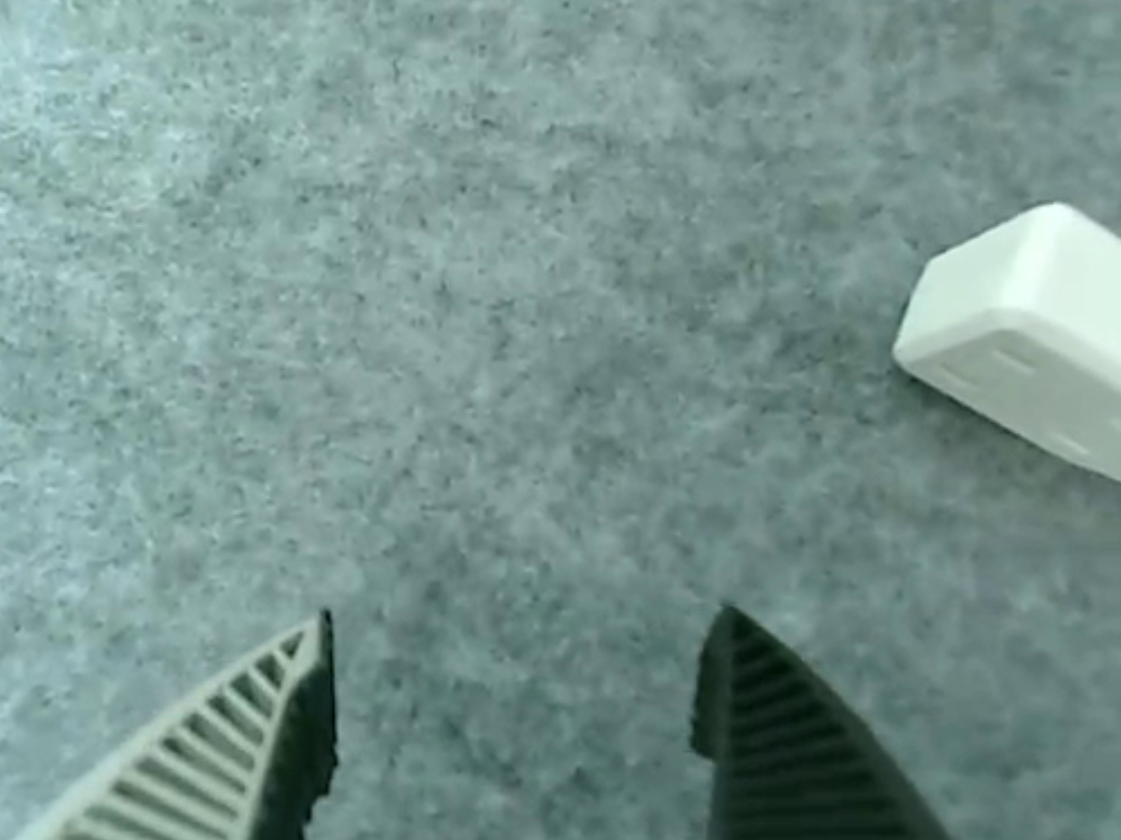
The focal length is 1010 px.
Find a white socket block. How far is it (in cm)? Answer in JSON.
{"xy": [1052, 338], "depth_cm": 14.3}
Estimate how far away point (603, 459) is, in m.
0.166
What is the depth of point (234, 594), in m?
0.159
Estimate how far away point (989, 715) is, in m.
0.164
